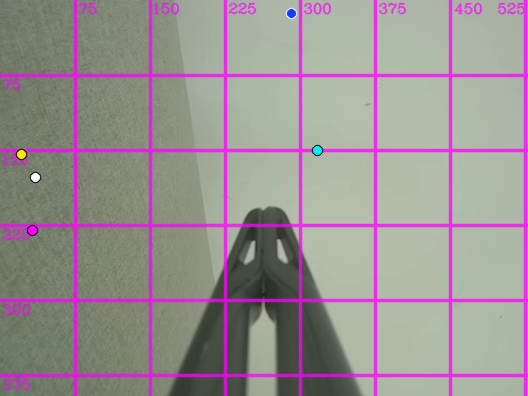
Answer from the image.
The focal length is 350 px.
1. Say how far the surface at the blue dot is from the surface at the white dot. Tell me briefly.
It comes to 40.6 cm.
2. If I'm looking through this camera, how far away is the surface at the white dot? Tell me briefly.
I'd estimate 17.6 cm.
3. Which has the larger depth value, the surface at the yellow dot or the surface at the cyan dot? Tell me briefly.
The surface at the cyan dot is further away.
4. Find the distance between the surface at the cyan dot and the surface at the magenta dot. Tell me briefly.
Around 41.4 cm, point to point.
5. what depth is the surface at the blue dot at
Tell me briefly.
46.6 cm.
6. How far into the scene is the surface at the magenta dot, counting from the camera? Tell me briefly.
About 17.5 cm.
